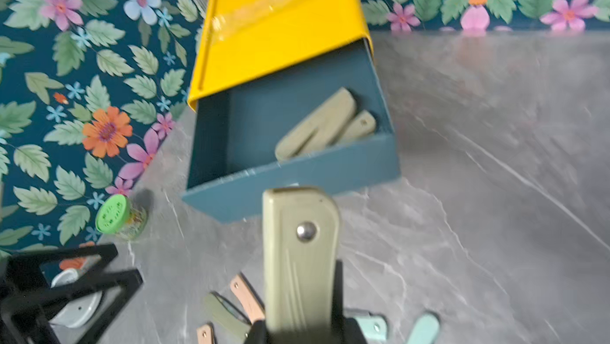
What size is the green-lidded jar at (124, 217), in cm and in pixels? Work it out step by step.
Real size ~ 8.6 cm
Opposite edges: (99, 210), (145, 223)
Size in pixels = sqrt((145 - 99)**2 + (223 - 210)**2) = 48 px
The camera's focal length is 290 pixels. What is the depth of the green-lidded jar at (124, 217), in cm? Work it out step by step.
Distance = focal length * real size / size in pixels = 290 * 8.6 / 48 = 52.0 cm
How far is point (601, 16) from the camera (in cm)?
40.3
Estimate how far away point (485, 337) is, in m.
0.304
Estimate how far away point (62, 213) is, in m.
0.597
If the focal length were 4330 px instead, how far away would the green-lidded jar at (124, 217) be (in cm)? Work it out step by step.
Distance = focal length * real size / size in pixels = 4330 * 8.6 / 48 = 775.8 cm
